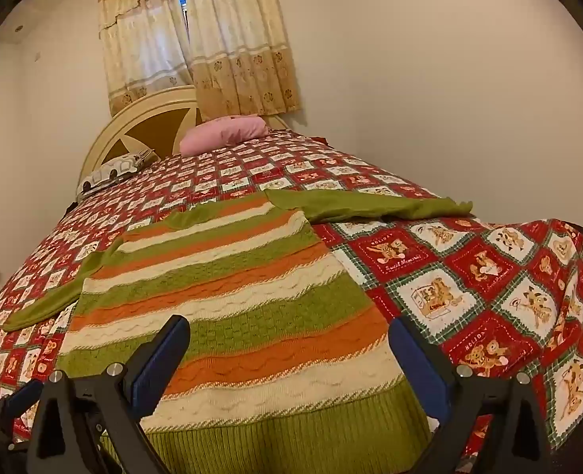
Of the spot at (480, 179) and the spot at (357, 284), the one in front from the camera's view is the spot at (357, 284).
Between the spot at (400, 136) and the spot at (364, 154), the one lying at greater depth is the spot at (364, 154).
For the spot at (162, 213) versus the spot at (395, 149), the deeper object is the spot at (395, 149).
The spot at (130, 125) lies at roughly 1.44 m from the camera.
